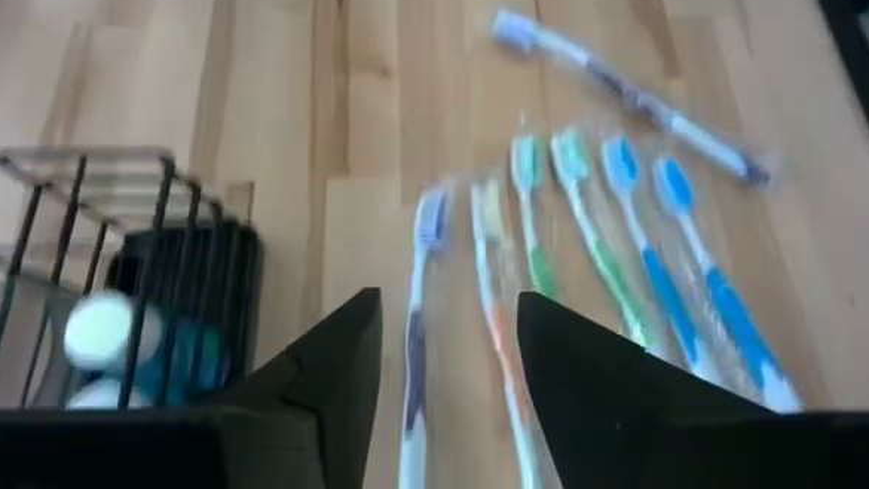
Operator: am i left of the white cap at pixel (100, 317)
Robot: No
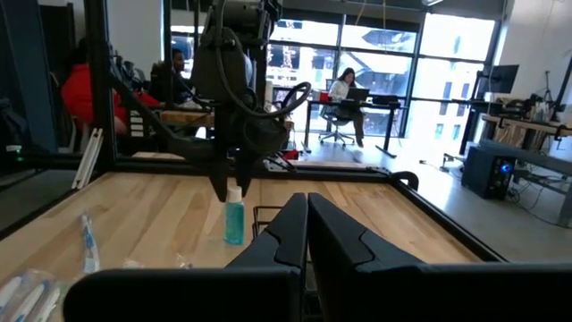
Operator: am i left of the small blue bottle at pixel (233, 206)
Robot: No
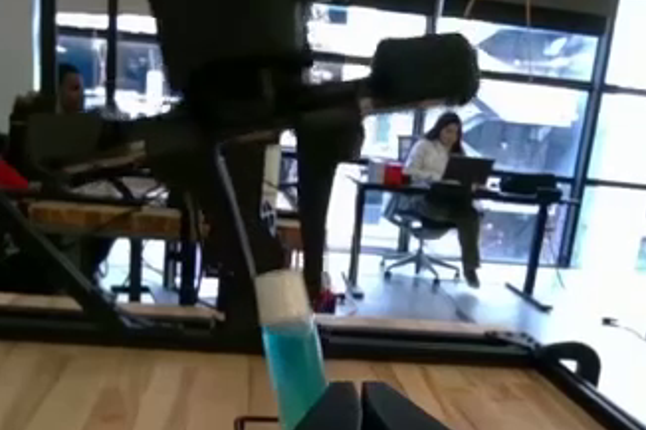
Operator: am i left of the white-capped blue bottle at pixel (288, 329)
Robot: No
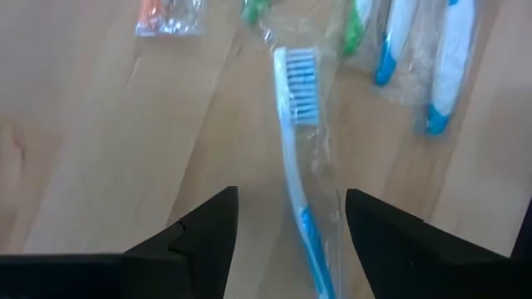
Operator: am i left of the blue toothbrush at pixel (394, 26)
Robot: Yes
